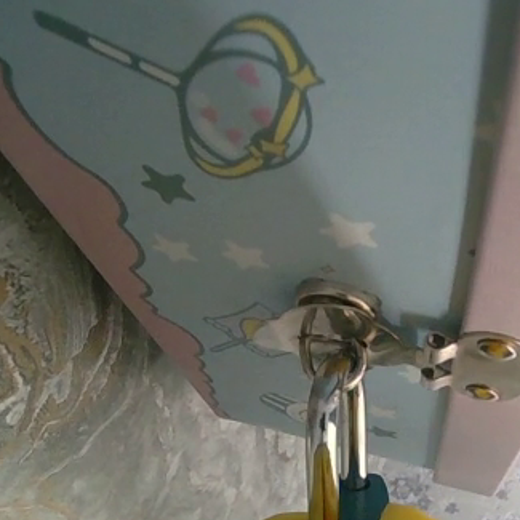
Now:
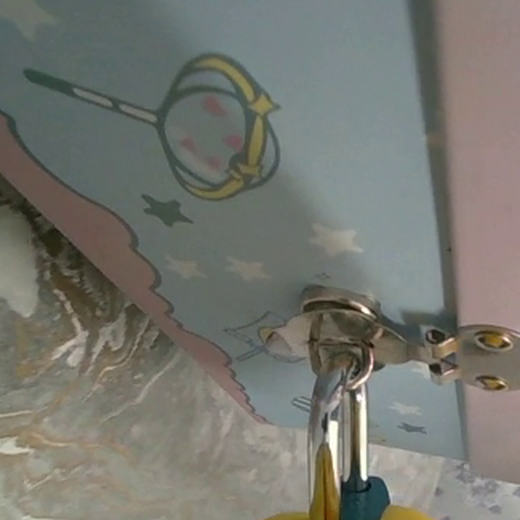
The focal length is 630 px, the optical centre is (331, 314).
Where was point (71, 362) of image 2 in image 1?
[9, 420]
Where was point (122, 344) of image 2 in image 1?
[67, 396]
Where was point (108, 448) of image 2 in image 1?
[46, 508]
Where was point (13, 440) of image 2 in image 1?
out of view
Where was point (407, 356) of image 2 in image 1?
moved
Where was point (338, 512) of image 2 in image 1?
on the gripper
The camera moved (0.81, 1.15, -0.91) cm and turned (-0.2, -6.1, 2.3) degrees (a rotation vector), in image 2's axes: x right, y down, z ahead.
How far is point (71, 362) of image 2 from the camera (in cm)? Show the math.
In image 1: (9, 420)
Lens distortion: small
With the camera's turn undone = (9, 420) rotated by (0.2, 6.1, -2.3) degrees = (94, 424)
Shift in y = 424 - 362 = 62 px
Pixels from centre = 424 - 314 = 110 px
Depth = (focal length * move down - pixels from centre * move ahead) / shift = (630 * 1.15 - 110 * (-0.91)) / 62 = (724.5 - (-100.1)) / 62 = 824.6 / 62 = 13.3 cm
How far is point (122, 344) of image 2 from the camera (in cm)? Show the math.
In image 1: (67, 396)
Lens distortion: small
With the camera's turn undone = (67, 396) rotated by (0.2, 6.1, -2.3) degrees = (146, 400)
Shift in y = 400 - 344 = 56 px
Pixels from centre = 400 - 314 = 86 px
Depth = (focal length * move down - pixels from centre * move ahead) / shift = (630 * 1.15 - 86 * (-0.91)) / 56 = (724.5 - (-78.26)) / 56 = 802.76 / 56 = 14.3 cm
